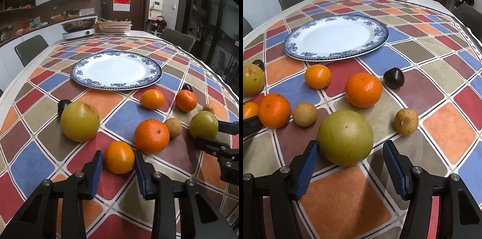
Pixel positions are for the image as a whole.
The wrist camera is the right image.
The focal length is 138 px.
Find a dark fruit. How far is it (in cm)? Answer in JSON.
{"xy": [393, 78], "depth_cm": 16.1}
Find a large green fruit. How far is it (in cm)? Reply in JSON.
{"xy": [345, 138], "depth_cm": 9.7}
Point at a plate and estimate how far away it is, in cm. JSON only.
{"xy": [304, 54], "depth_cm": 21.2}
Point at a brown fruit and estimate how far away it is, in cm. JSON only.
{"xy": [406, 122], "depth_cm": 12.4}
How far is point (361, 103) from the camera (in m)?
0.141
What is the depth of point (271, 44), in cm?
28.0
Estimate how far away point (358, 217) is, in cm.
9.3
